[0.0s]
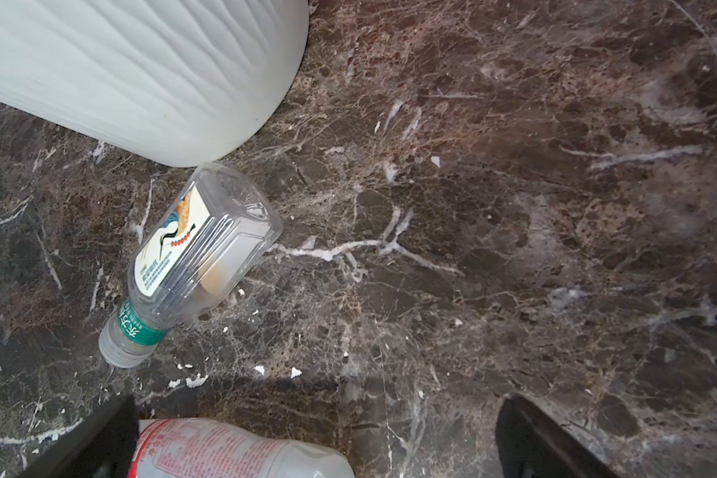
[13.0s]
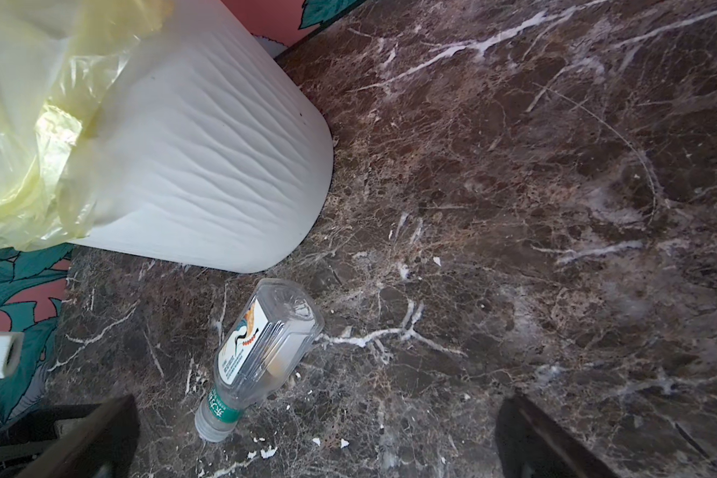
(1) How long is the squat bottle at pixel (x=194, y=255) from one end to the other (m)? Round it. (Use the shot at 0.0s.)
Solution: ~0.17 m
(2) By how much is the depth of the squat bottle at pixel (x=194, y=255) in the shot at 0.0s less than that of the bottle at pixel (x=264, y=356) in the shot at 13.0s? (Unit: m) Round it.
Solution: 0.08 m
